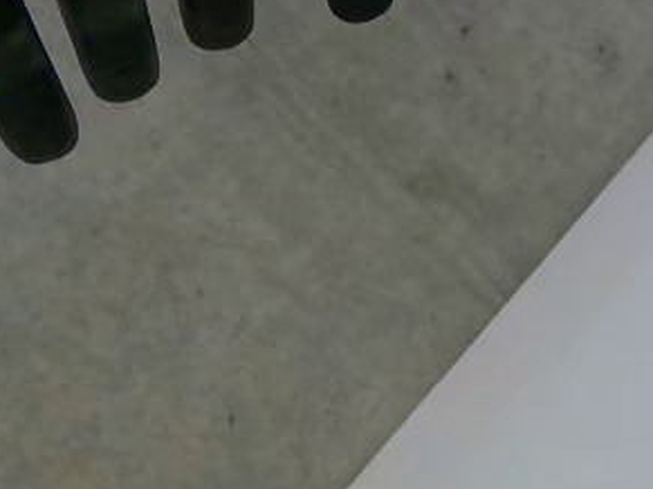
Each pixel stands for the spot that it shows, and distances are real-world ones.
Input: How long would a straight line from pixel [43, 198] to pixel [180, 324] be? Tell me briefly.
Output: Close to 12.7 centimetres.
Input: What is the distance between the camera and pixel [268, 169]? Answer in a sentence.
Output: I'd say 66.8 centimetres.
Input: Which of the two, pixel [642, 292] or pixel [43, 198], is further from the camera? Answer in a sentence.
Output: Pixel [43, 198] is further.
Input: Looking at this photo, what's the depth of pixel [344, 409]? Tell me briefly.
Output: Depth: 66.3 centimetres.
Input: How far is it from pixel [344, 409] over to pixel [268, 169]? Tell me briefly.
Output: 18.8 centimetres or so.
